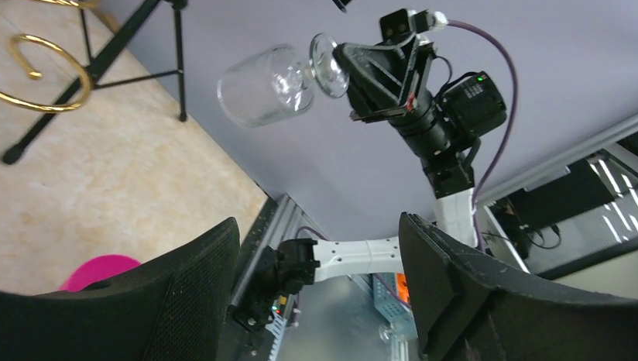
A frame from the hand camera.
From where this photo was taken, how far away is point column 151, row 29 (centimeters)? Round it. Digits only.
79
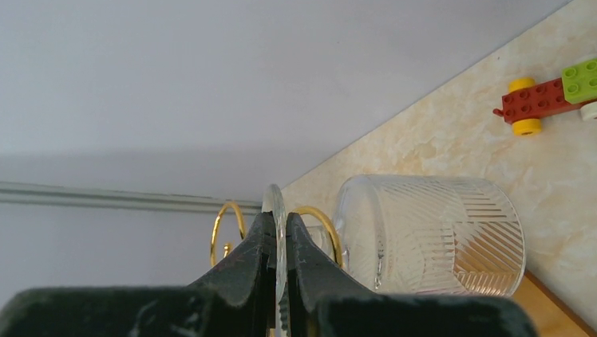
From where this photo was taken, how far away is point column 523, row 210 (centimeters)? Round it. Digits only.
39
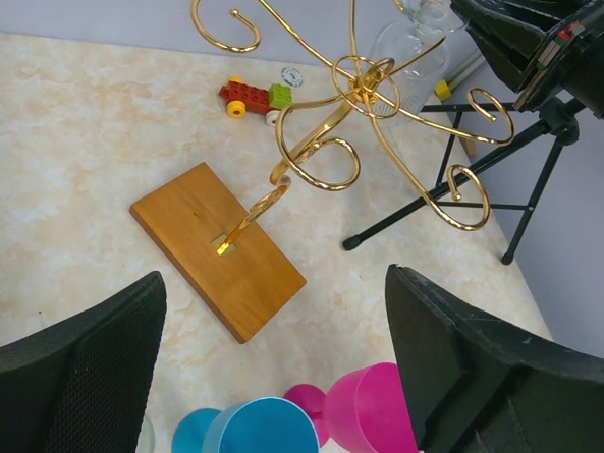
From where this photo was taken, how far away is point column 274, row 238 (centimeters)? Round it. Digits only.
61
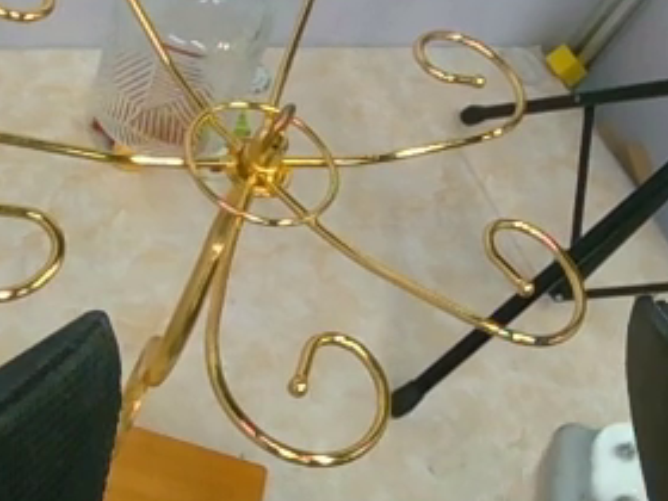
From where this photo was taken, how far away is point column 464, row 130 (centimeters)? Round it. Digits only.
96
